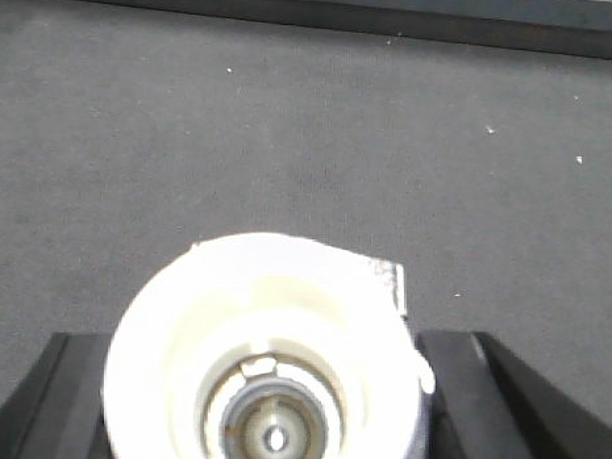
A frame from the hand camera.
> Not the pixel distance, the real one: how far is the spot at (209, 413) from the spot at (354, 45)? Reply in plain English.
I get 79.4 cm.
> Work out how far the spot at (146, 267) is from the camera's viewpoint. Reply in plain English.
Somewhere near 54.7 cm.
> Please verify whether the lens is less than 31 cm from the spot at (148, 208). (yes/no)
no
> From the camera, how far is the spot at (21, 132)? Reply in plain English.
About 65.9 cm.
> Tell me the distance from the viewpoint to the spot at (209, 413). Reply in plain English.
10.2 cm.
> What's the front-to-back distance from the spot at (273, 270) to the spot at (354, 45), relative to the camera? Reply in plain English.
About 73.3 cm.
